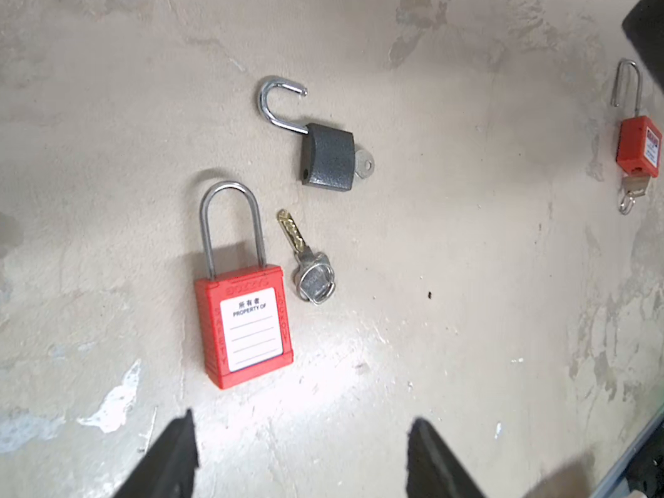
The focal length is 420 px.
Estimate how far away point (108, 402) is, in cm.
18.2
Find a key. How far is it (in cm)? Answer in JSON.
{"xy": [315, 270], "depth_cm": 23.3}
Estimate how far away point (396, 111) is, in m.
0.27
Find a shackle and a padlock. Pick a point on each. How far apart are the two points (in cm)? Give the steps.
Shackle: pixel (227, 184), depth ≈ 20.9 cm
Padlock: pixel (240, 299), depth ≈ 19.2 cm
Offset across the image ≈ 5.0 cm
Depth offset = 20.9 − 19.2 = 1.7 cm
Distance = √(offset across the image² + depth offset²) = √(5.0² + 1.7²) = 5.3 cm
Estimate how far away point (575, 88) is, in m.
0.38
